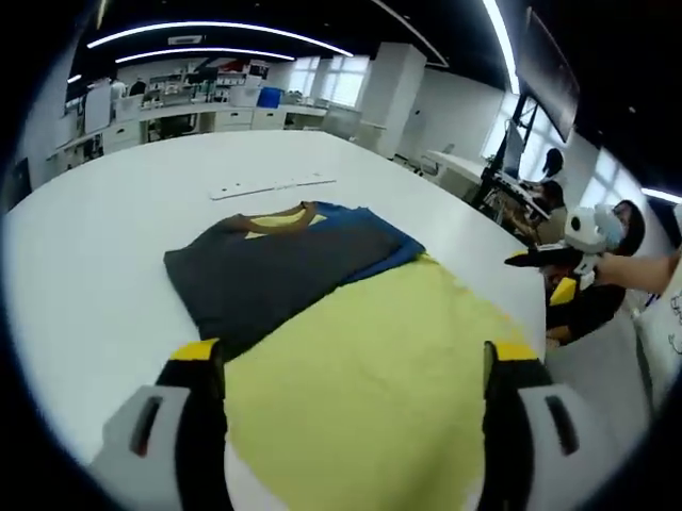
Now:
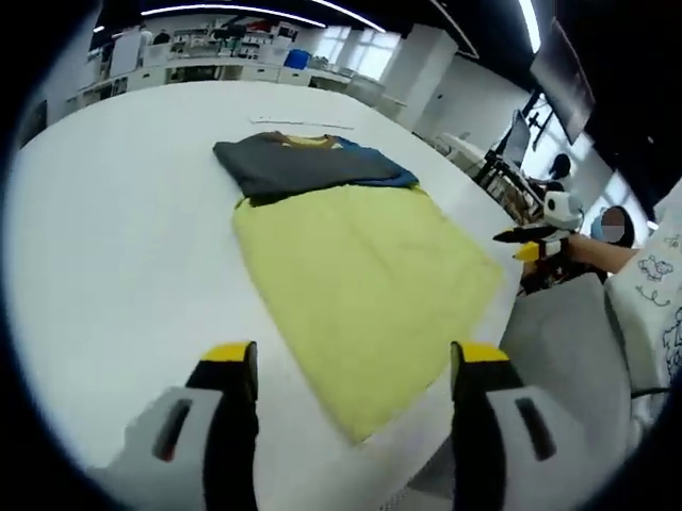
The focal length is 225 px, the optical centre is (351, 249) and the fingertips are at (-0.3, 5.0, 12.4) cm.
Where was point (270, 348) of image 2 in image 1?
out of view
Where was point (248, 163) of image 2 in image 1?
[208, 289]
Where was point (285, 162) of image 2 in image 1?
[254, 272]
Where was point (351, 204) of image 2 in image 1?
[346, 316]
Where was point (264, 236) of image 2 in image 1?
[243, 405]
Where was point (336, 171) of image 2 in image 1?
[321, 271]
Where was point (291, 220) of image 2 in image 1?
[273, 370]
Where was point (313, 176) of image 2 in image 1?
[294, 290]
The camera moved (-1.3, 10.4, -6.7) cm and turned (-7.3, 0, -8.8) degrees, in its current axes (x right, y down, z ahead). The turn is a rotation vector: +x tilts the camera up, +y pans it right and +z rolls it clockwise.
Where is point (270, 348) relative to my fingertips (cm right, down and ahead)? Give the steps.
Same point in image 1: out of view, so can't triangulate
Depth by eye ≈ 14.3 cm
Right of the camera ≈ -5.8 cm
Down from the camera ≈ 7.1 cm
Offset = (right, down, depth) − fingertips = (-5.8, 7.1, 14.3) − (-0.3, 5.0, 12.4) = (-5.5, 2.1, 1.9) cm
Would closing now pinch that exact spot? no
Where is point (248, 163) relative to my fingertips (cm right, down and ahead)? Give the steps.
Same point in image 1: (208, 289)
Lens distortion: too large to triangulate
Depth by eye ≈ 26.8 cm
Right of the camera ≈ -14.0 cm
Down from the camera ≈ -11.7 cm
Offset = (right, down, depth) − fingertips = (-14.0, -11.7, 26.8) − (-0.3, 5.0, 12.4) = (-13.7, -16.7, 14.4) cm
Would closing now pinch that exact spot? no
